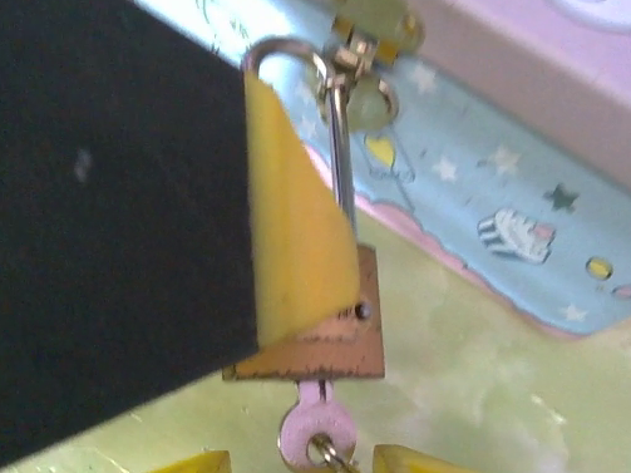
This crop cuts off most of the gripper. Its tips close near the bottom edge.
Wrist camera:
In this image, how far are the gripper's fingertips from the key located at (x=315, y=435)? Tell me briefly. approx 1 centimeter
